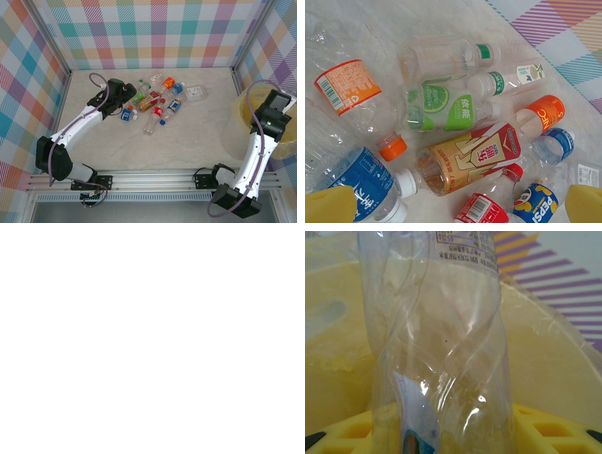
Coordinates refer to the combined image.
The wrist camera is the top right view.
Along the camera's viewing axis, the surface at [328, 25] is 263 millimetres out.
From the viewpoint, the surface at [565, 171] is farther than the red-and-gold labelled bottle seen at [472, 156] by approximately 128 millimetres.
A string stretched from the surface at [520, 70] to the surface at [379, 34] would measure 226 millimetres.
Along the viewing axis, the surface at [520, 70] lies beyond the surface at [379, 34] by 58 millimetres.
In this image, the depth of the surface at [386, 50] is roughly 296 millimetres.
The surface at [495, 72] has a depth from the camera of 343 millimetres.
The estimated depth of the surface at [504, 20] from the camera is 449 millimetres.
